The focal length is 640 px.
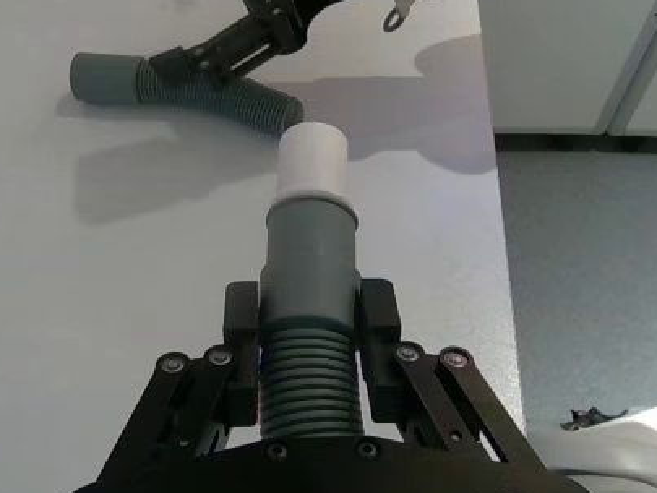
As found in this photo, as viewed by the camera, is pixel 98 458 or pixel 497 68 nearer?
pixel 98 458

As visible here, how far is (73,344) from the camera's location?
0.835 feet

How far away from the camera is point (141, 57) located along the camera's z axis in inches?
13.02

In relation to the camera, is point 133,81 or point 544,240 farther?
point 544,240

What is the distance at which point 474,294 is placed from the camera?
279 millimetres

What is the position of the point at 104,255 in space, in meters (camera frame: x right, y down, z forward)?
(-0.101, 0.004, 0.281)

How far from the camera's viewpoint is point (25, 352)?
0.25 metres

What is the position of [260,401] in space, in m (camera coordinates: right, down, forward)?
(-0.017, 0.038, 0.158)

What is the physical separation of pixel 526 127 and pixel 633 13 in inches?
10.66

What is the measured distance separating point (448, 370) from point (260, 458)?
0.05 m

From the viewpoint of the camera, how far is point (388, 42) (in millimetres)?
382

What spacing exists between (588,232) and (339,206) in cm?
107.8

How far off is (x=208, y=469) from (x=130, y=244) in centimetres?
18.9

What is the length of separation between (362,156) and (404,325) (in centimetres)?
9.9

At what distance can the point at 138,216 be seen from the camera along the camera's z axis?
11.64 inches

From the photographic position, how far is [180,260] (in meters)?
0.28

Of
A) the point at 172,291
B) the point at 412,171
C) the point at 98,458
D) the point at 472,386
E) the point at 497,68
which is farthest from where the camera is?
the point at 497,68

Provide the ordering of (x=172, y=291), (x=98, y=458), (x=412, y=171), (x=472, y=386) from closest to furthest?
(x=472, y=386) < (x=98, y=458) < (x=172, y=291) < (x=412, y=171)

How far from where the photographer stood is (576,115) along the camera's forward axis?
48.25 inches

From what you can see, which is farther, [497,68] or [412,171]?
[497,68]

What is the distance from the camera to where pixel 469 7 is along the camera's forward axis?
0.41m

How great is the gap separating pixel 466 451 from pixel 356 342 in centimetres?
4.7

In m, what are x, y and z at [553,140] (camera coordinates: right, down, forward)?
(0.449, -0.213, 1.300)
